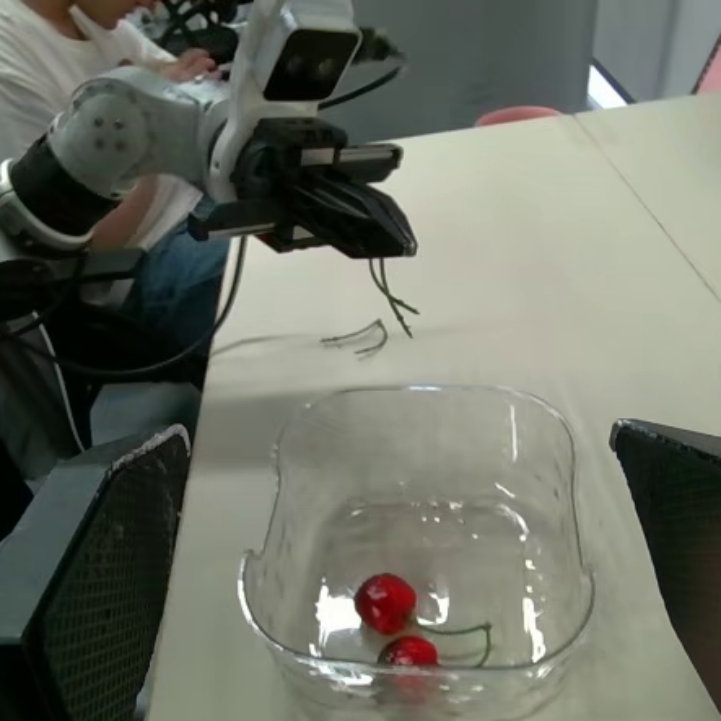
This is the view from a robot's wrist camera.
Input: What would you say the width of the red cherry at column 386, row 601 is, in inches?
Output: 1.1
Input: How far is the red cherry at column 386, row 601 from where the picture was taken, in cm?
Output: 31.4
